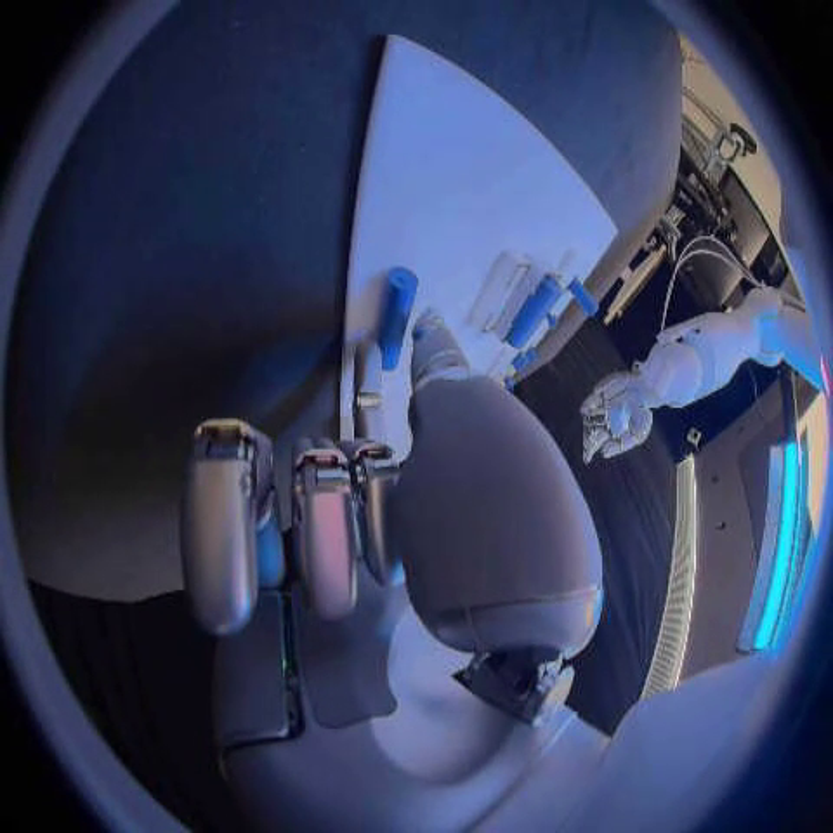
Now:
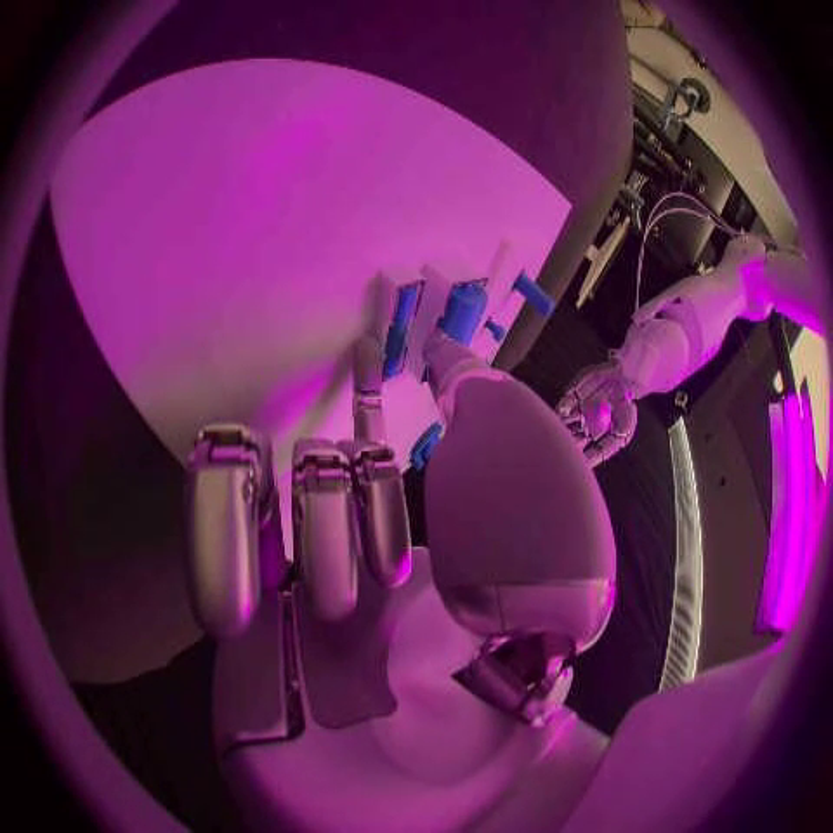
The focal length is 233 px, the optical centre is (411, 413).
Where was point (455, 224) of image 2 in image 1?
[550, 228]
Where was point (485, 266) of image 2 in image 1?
[556, 263]
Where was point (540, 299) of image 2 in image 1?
[587, 301]
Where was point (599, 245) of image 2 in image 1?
[633, 268]
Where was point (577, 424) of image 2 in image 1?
[600, 418]
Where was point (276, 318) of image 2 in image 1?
[454, 251]
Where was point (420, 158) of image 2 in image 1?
[548, 181]
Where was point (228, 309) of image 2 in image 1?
[438, 229]
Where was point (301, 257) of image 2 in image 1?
[481, 218]
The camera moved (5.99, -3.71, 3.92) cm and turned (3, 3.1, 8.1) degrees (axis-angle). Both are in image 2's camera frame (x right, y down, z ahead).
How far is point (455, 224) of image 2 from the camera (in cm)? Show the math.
Same point in image 1: (550, 228)
Lens distortion: too large to triangulate
Depth by eye ~ 11.5 cm
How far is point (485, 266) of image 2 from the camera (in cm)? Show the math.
Same point in image 1: (556, 263)
Lens distortion: too large to triangulate
Depth by eye ~ 16.3 cm
